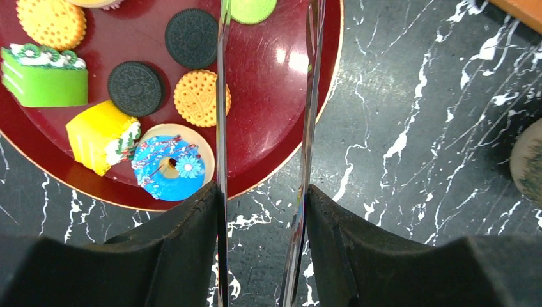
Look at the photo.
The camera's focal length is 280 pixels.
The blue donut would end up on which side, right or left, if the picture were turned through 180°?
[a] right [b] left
a
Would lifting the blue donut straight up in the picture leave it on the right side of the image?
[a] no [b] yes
a
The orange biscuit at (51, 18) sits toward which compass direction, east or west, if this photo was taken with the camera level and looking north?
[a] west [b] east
a
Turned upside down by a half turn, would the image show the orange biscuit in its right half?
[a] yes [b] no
a
